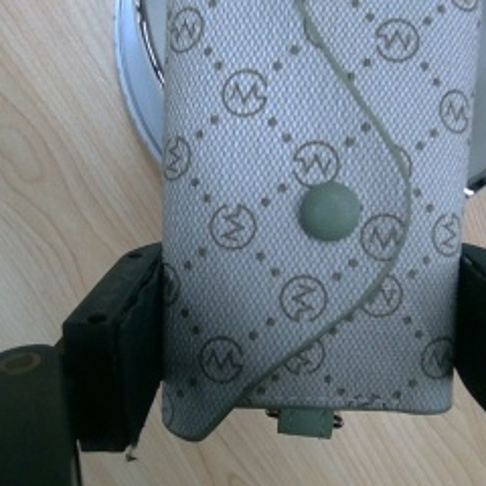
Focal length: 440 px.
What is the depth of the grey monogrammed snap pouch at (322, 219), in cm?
8.2
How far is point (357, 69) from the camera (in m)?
0.076
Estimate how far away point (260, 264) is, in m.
0.080
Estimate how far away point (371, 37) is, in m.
0.076
